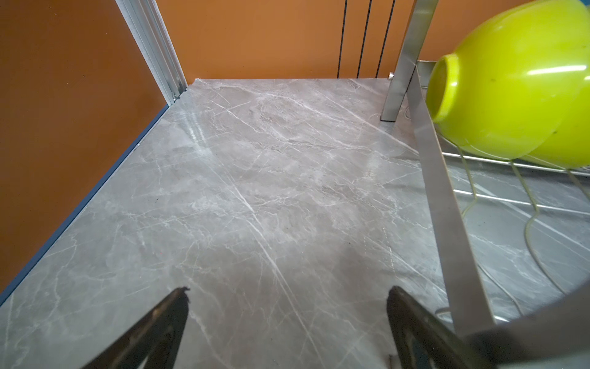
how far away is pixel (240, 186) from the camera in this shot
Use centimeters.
23.0
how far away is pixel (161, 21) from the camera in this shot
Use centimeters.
36.9
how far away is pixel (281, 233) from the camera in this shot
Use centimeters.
19.1
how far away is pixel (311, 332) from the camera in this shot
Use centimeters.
14.2
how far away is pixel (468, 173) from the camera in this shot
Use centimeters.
22.0
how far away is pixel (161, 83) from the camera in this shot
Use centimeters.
41.1
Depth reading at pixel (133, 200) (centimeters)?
22.6
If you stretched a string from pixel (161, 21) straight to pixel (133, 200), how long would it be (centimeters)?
32.7
